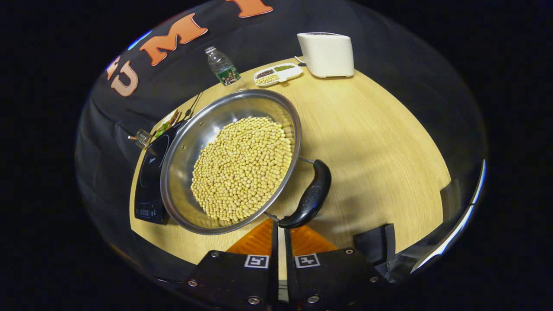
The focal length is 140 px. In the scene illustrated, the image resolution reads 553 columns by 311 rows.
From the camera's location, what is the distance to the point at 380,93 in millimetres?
205

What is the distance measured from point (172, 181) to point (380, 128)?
0.38m

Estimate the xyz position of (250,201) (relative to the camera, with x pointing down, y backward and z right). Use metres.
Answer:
(0.048, -0.181, -0.029)

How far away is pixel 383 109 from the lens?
0.19 m

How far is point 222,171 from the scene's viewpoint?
8.66 inches

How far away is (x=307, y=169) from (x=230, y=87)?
0.33m

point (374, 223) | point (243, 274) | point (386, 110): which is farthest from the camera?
point (386, 110)

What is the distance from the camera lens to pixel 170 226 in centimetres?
23.0

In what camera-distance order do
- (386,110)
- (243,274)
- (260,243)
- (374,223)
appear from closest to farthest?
1. (243,274)
2. (260,243)
3. (374,223)
4. (386,110)

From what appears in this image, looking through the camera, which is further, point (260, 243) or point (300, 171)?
point (300, 171)

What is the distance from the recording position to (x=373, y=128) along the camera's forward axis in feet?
0.59

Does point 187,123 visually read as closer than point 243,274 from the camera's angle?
No

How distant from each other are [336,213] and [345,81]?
0.33 m

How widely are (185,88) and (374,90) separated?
814 millimetres

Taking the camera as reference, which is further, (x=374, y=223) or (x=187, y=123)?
(x=187, y=123)

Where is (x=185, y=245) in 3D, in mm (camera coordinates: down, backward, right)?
(170, -197, -171)

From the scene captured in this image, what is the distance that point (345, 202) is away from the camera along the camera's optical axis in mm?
153

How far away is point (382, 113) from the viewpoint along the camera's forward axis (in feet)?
0.61

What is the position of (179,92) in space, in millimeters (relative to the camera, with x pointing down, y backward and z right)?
(-472, -537, -509)

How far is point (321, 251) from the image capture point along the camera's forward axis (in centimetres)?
7.8

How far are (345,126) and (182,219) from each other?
0.967 feet

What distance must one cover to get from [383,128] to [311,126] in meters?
0.13

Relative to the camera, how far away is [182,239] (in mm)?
205
